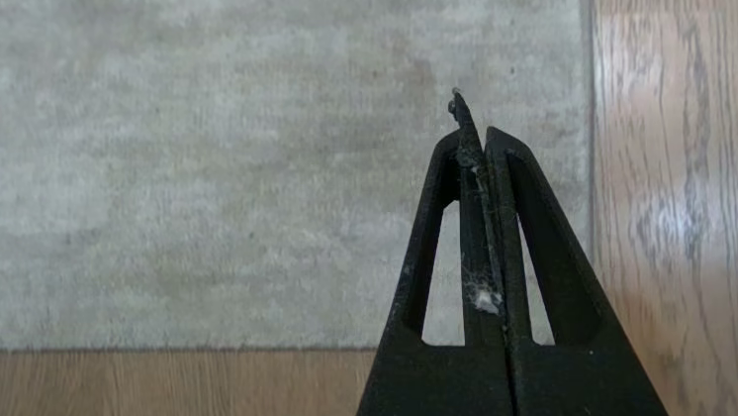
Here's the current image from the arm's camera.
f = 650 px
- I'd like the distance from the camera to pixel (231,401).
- 26.1 inches
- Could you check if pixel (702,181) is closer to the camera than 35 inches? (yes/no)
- Yes
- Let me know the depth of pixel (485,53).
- 25.4 inches
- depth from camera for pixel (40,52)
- 27.7 inches
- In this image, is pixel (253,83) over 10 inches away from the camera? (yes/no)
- Yes
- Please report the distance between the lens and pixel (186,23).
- 27.0 inches
